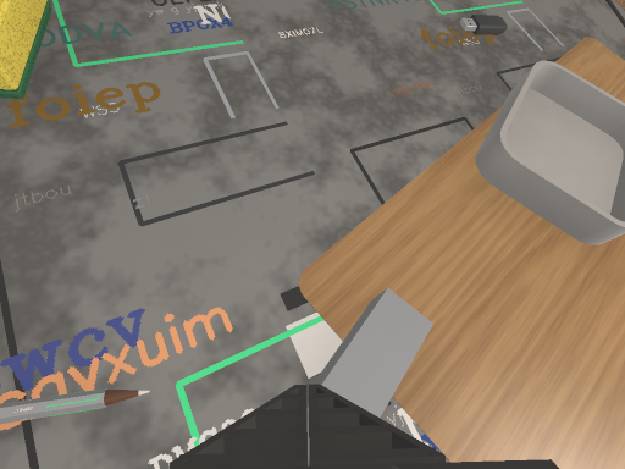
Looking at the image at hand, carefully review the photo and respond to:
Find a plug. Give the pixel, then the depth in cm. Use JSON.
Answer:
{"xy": [484, 25], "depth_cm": 33.0}

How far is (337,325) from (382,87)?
0.193 metres

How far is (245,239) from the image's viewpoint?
205mm

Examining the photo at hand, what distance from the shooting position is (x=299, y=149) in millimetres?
240

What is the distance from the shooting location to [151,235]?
19.5cm

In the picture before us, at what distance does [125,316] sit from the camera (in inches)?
6.89

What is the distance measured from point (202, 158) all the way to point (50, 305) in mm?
112

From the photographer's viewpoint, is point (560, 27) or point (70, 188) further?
point (560, 27)

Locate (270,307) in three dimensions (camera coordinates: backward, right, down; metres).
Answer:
(-0.191, -0.023, 0.039)

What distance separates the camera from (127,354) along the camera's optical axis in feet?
0.552

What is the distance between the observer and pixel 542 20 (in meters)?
0.374

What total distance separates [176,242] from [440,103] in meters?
0.229

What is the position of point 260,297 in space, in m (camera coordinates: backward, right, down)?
(-0.192, -0.028, 0.034)

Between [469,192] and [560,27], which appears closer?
[469,192]

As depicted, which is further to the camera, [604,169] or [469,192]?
[604,169]

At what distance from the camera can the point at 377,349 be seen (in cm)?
16.8

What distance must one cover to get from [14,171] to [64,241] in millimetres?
53

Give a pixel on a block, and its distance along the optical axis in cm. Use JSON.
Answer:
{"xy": [376, 353], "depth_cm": 16.7}

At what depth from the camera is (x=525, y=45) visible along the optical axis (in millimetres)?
347

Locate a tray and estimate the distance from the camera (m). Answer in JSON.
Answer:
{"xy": [562, 148], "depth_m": 0.287}
